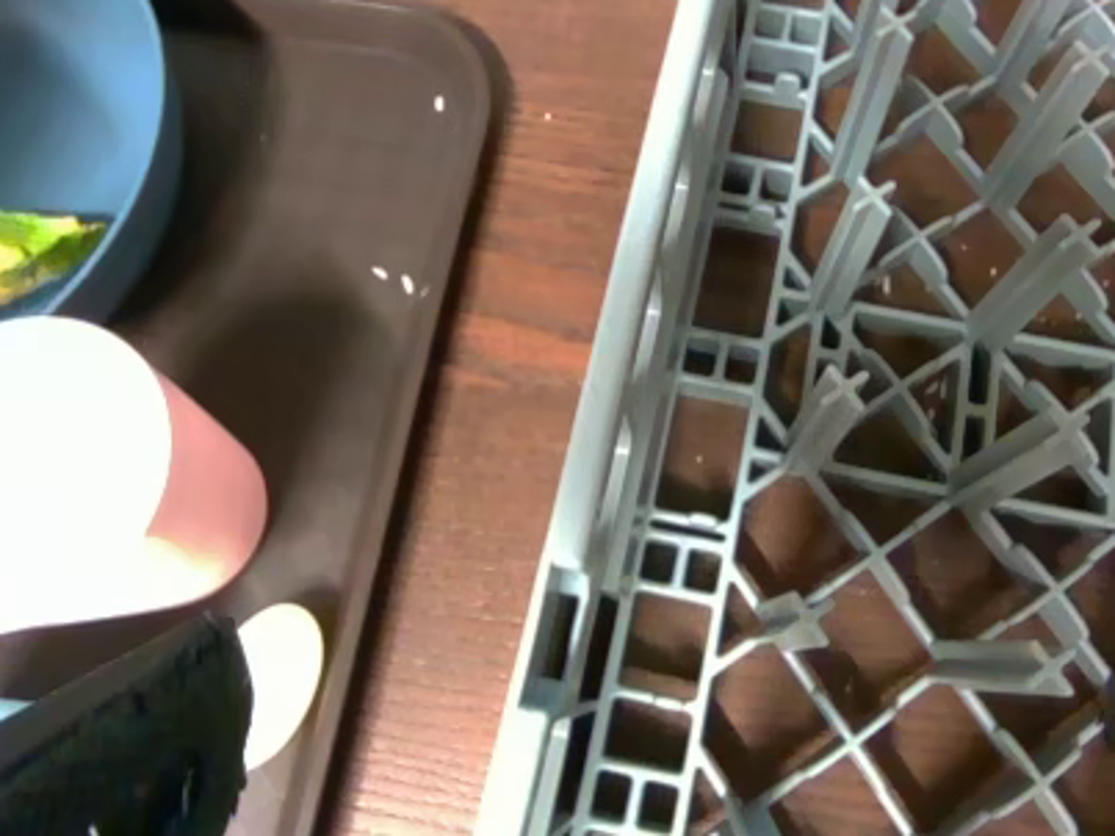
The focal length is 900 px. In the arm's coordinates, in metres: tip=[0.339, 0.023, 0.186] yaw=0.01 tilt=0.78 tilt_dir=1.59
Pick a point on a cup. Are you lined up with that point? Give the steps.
Cup: pixel (56, 499)
Going straight down, the gripper lands at: (679, 694)
Offset right in the picture ≈ -0.145 m
Offset up in the picture ≈ 0.041 m
Picture right, in the arm's axes = (cos(yaw), sin(yaw)) = (cos(0.01), sin(0.01)) = (1.000, 0.010)
Picture up, in the arm's axes = (-sin(yaw), cos(yaw)) = (-0.010, 1.000)
Move = offset right × picture right + offset up × picture up = -0.145 × (1.000, 0.010) + 0.041 × (-0.010, 1.000) = (-0.145, 0.040) m
New position = tip + move = (0.339, 0.023) + (-0.145, 0.040) = (0.194, 0.063) m
Distance to move = √((-0.145)² + 0.040²) = 0.150 m
Lined up (within 0.02 m)? 0.150 ≥ 0.02, so no
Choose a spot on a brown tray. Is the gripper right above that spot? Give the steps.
Brown tray: pixel (327, 156)
Going straight down, the gripper lands at: (679, 694)
Offset right in the picture ≈ -0.131 m
Offset up in the picture ≈ 0.187 m
Picture right, in the arm's axes = (cos(yaw), sin(yaw)) = (cos(0.01), sin(0.01)) = (1.000, 0.010)
Picture up, in the arm's axes = (-sin(yaw), cos(yaw)) = (-0.010, 1.000)
Move = offset right × picture right + offset up × picture up = -0.131 × (1.000, 0.010) + 0.187 × (-0.010, 1.000) = (-0.133, 0.186) m
New position = tip + move = (0.339, 0.023) + (-0.133, 0.186) = (0.206, 0.209) m
Distance to move = √((-0.133)² + 0.186²) = 0.229 m
Lined up (within 0.02 m)? 0.229 ≥ 0.02, so no
